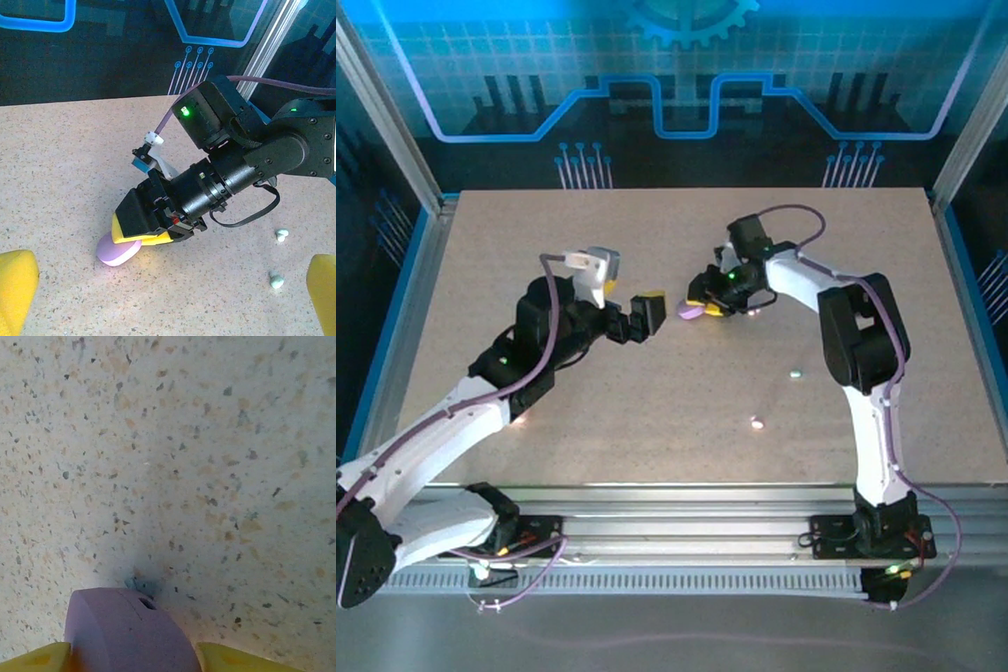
measured fingertip distance to the lilac pebble-shaped charging case at [133, 661] (cm) = 1.9
